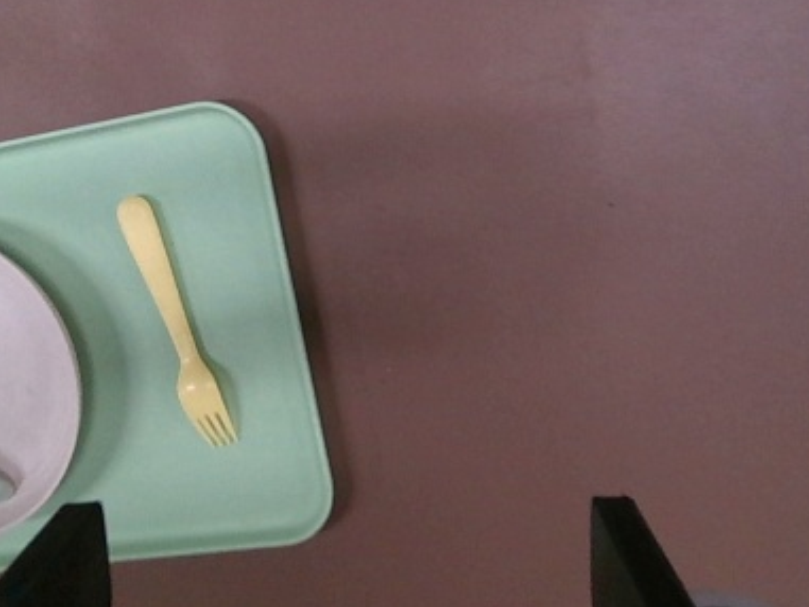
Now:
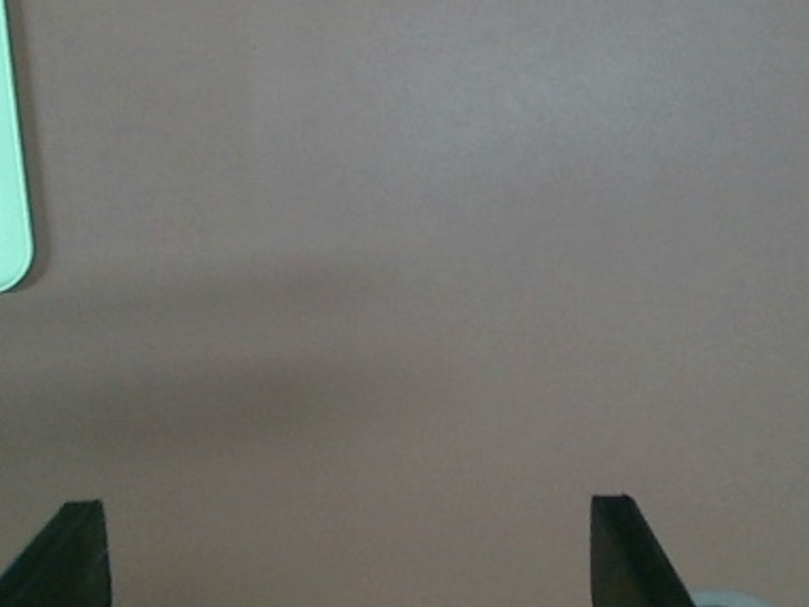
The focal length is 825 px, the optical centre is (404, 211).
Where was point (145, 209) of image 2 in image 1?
[472, 425]
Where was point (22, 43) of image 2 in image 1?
[295, 221]
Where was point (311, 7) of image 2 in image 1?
[687, 141]
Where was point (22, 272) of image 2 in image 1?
[324, 513]
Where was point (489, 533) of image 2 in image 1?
out of view
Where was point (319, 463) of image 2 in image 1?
out of view
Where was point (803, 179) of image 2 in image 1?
out of view
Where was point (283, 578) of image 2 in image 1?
out of view
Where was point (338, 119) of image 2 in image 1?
[735, 295]
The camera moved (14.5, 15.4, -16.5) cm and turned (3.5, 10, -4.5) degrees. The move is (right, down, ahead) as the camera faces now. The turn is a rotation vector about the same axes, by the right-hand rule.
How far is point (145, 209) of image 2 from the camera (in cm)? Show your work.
Same point in image 1: (472, 425)
Lens distortion: small
With the camera's turn undone = (472, 425) rotated by (-3.5, -10, 4.5) degrees = (308, 480)
Shift in y = 480 − 209 = 271 px
Pixels from centre = 480 − 211 = 269 px
Depth = (focal length × move down − pixels from centre × move ahead) ÷ shift = (825 × 15.4 − 269 × (-16.5)) ÷ 271 = (12705 − (-4438.5)) ÷ 271 = 17143.5 ÷ 271 = 63.3 cm
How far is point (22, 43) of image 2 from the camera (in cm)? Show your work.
Same point in image 1: (295, 221)
Lens distortion: small
With the camera's turn undone = (295, 221) rotated by (-3.5, -10, 4.5) degrees = (141, 258)
Shift in y = 258 − 43 = 215 px
Pixels from centre = 258 − 211 = 47 px
Depth = (focal length × move down − pixels from centre × move ahead) ÷ shift = (825 × 15.4 − 47 × (-16.5)) ÷ 215 = (12705 − (-775.5)) ÷ 215 = 13480.5 ÷ 215 = 62.7 cm
